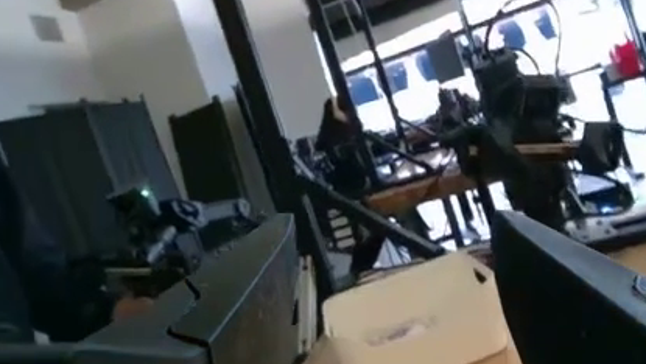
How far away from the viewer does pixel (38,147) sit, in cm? It's about 281.5 centimeters away.
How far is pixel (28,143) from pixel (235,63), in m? Best guess: 2.459 meters.
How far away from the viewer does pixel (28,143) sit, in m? I'd say 2.777 meters.
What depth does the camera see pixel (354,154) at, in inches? About 91.0 inches from the camera.
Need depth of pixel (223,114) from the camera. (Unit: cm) That's 413.7 centimeters.
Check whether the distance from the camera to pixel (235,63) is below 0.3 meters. No
